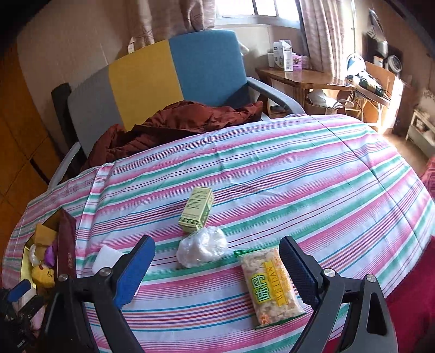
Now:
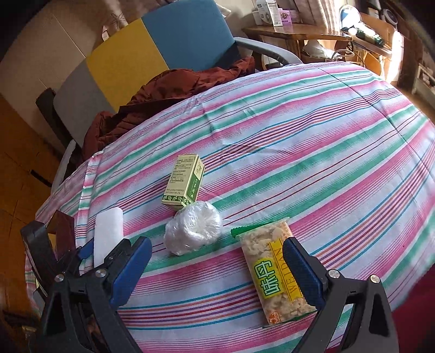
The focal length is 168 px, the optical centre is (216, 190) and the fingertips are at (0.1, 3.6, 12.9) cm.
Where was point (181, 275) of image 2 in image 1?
[186, 285]
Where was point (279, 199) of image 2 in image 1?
[272, 232]
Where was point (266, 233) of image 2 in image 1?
[262, 256]
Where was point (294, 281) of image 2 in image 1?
[281, 291]
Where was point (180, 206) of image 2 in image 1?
[194, 228]
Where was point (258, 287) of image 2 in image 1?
[253, 294]
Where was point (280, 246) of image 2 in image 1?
[272, 265]
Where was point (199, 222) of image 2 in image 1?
[210, 242]
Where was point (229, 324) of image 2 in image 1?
[225, 327]
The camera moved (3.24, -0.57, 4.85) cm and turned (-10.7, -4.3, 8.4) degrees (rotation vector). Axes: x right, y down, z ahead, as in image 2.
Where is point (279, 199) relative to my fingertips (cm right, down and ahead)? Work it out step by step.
In image 1: (272, 232)
Lens distortion: small
Without the rotation = (272, 232) rotated by (10.7, 4.3, -8.4) degrees = (288, 191)
Disparity in x = 288 - 279 = 9 px, too small to triangulate
Estimated depth ≈ 18.0 cm
Right of the camera ≈ 7.2 cm
Down from the camera ≈ 1.1 cm
From the fingertips = (right, down, depth) - fingertips = (7.2, 1.1, 18.0) - (0.1, 3.6, 12.9) = (7.1, -2.5, 5.1) cm
Between the fingers? no
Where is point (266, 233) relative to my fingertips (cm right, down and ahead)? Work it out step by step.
In image 1: (262, 256)
Lens distortion: too large to triangulate
Estimated depth ≈ 14.8 cm
Right of the camera ≈ 4.7 cm
Down from the camera ≈ 4.1 cm
From the fingertips = (right, down, depth) - fingertips = (4.7, 4.1, 14.8) - (0.1, 3.6, 12.9) = (4.6, 0.5, 1.9) cm
Between the fingers? no
